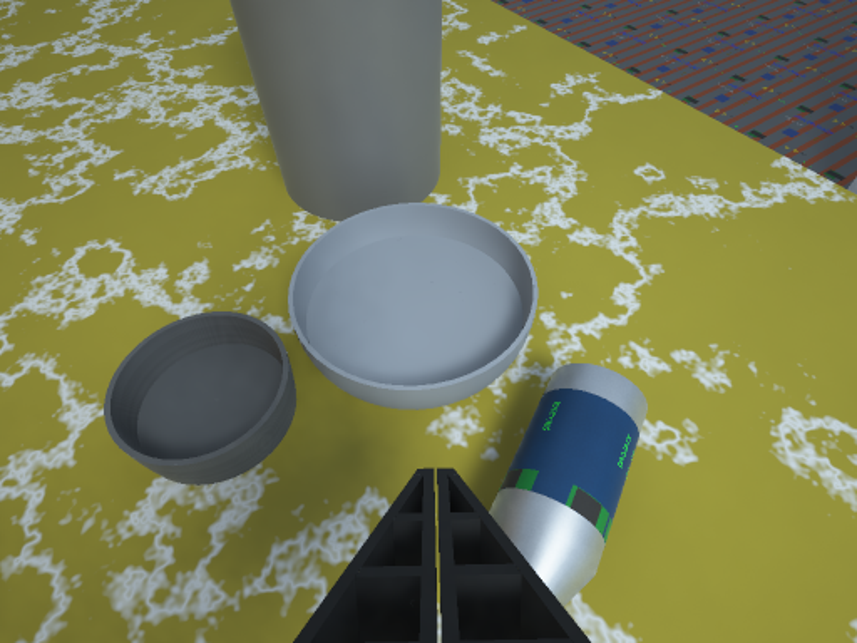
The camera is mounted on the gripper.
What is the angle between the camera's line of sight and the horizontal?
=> ~52°.
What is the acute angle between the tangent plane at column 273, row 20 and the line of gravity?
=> ~0°.
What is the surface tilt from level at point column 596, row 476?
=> ~26°.
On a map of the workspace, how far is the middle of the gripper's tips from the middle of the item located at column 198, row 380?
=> ~0.138 meters.
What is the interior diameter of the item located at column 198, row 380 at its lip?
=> ~0.079 meters.
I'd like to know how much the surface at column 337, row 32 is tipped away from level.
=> ~90°.
